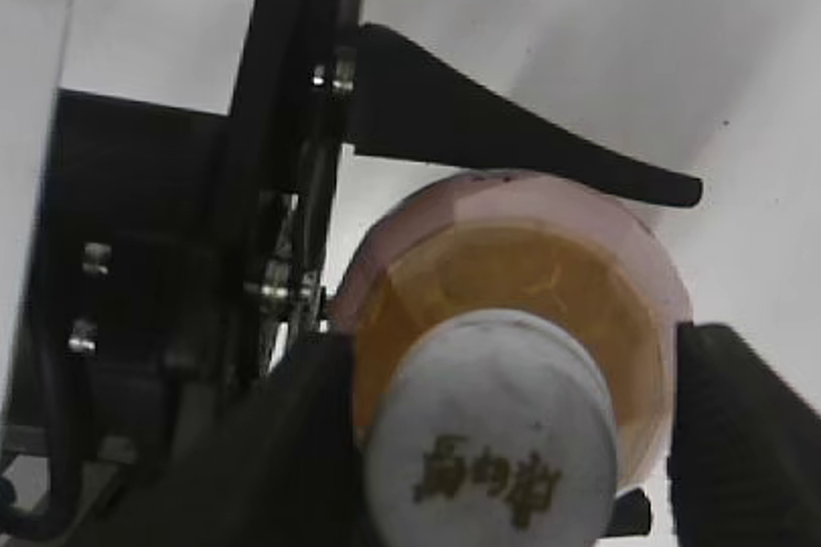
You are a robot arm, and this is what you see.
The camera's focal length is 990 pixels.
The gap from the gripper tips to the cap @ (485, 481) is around 1.1 centimeters.
